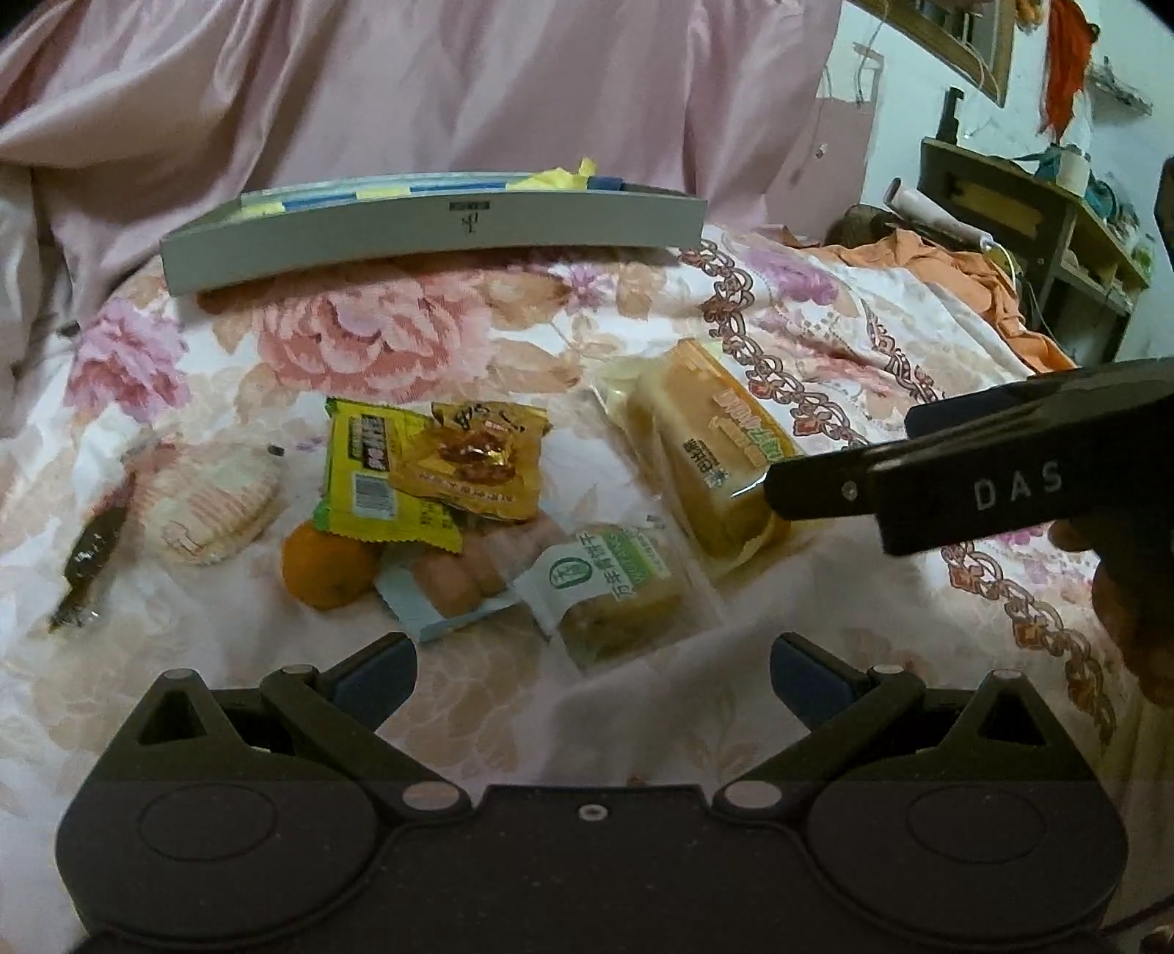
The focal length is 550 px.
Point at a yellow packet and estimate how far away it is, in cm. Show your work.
Position in the image: (478, 455)
Edges: (405, 444), (539, 466)
Size in the image = sqrt((539 - 405)**2 + (466 - 444)**2) = 136 px
True size ~ 6.2 cm
Distance from the camera = focal length * true size / size in the image = 550 * 6.2 / 136 = 25.1 cm
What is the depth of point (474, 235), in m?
0.285
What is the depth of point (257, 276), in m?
0.245
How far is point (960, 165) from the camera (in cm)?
78.8
